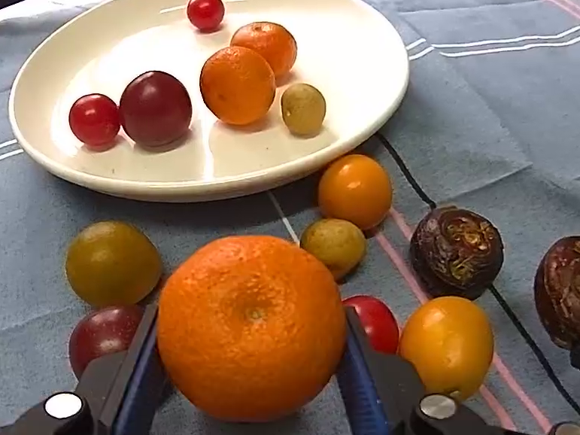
<question>Teleop here, how wide is the large round orange mandarin at (249, 322) so I can set the jaws in m? Number only.</question>
<answer>0.042</answer>
<question>which is nearer, the white plate at (350, 50) or the large round orange mandarin at (249, 322)</question>
<answer>large round orange mandarin</answer>
